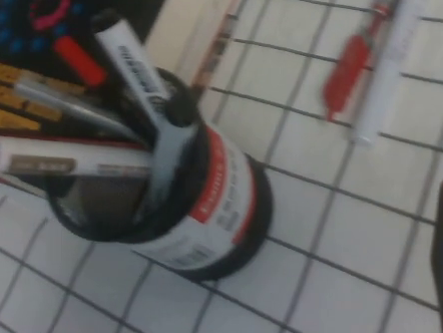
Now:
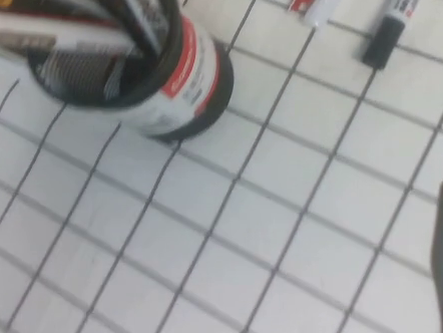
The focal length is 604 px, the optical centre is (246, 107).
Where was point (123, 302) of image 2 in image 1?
out of view
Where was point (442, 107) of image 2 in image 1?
out of view
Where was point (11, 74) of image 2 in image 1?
[38, 213]
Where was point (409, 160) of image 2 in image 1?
out of view
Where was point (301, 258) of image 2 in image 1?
out of view
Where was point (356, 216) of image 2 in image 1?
out of view
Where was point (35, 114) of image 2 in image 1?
[60, 255]
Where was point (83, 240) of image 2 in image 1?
out of view
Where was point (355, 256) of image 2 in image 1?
out of view
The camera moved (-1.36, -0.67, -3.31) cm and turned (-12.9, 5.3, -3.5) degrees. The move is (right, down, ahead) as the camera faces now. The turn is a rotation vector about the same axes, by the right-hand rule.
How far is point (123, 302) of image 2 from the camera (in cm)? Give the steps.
Match in image 1: out of view, so can't triangulate
Depth ~ 38.1 cm
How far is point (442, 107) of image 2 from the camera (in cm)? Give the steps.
Match in image 1: out of view, so can't triangulate
Depth ~ 35.3 cm
